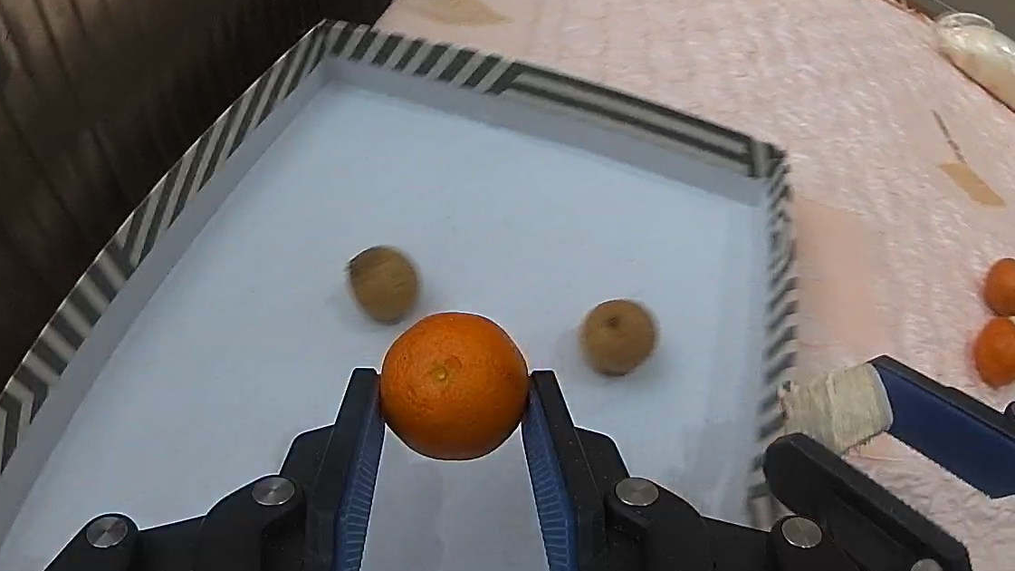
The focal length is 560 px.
Would choosing the tangerine at (454, 377) be an error if the request was for whichever of the tangerine at (454, 377) and the small brown fruit at (620, 333) is further right in the image?
yes
If a vertical line swept across the image from left to right, which would it hit last: the tangerine at (454, 377) or the small brown fruit at (620, 333)?
the small brown fruit
In a re-render with exponential distance fog, which would show stronger contrast, the tangerine at (454, 377) or the small brown fruit at (620, 333)?
the tangerine
